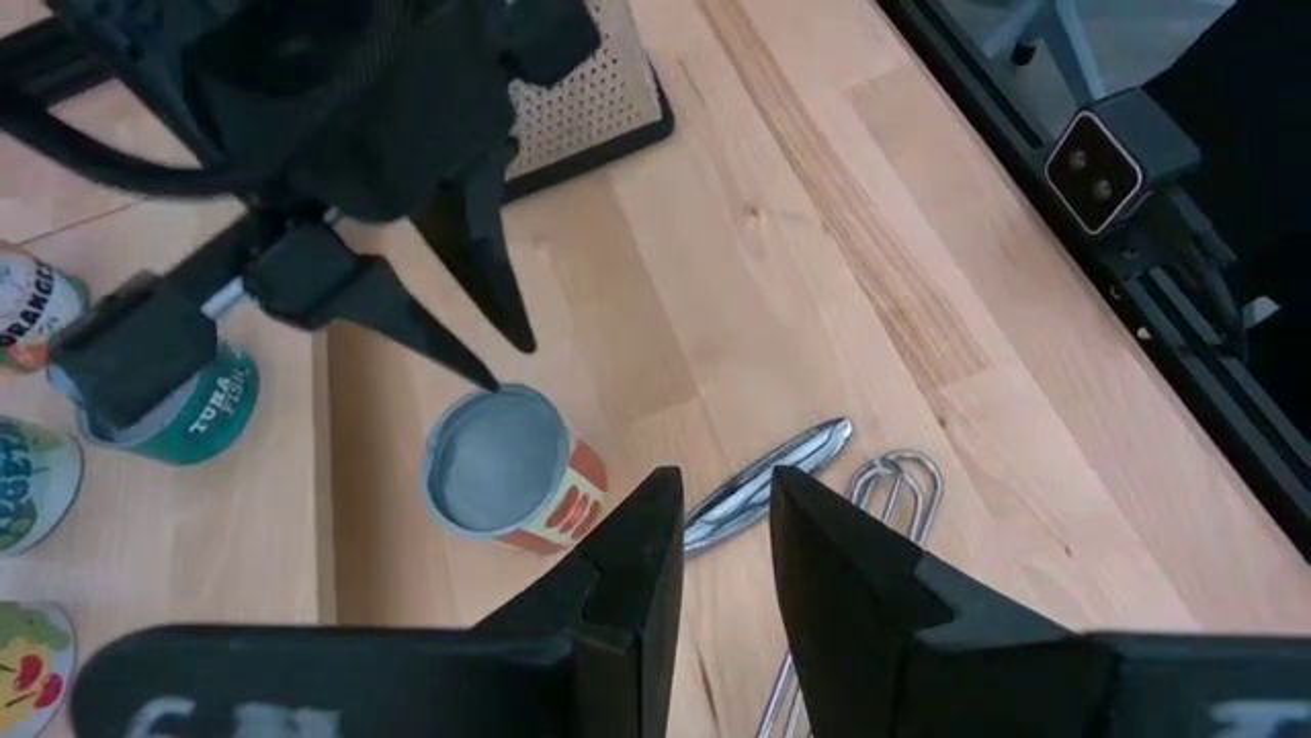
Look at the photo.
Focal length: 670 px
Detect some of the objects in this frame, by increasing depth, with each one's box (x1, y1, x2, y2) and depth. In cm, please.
1. open tin can: [420, 385, 606, 554], 26.5 cm
2. metal whisk: [756, 449, 944, 738], 29.0 cm

